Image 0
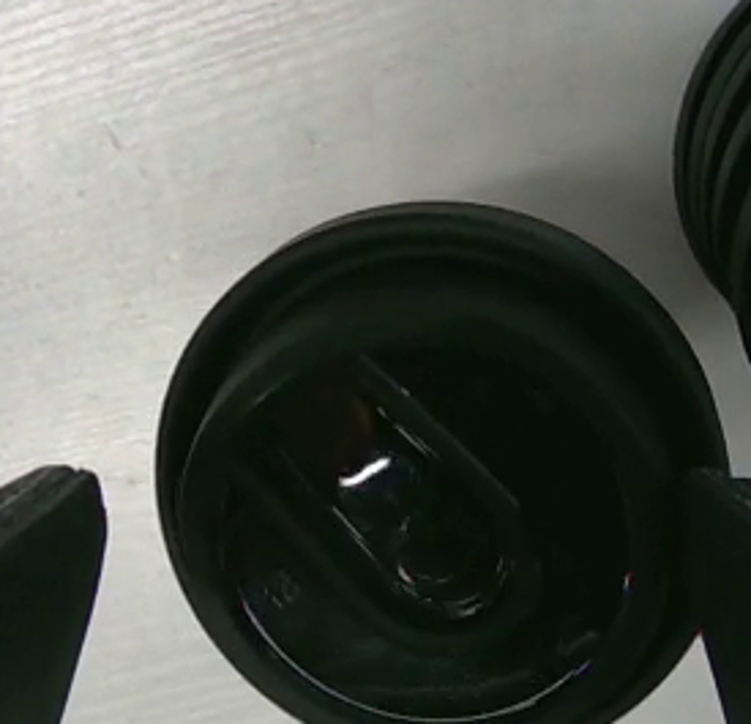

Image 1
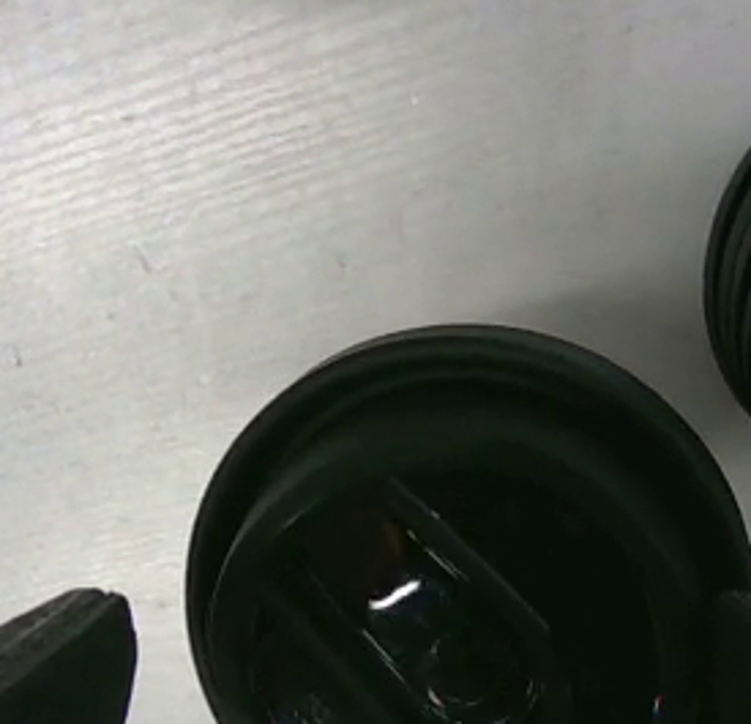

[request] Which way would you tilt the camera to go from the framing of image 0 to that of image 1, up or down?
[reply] up
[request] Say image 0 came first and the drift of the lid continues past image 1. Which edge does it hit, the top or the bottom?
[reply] the bottom
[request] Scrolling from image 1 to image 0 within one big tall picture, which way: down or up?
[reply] down
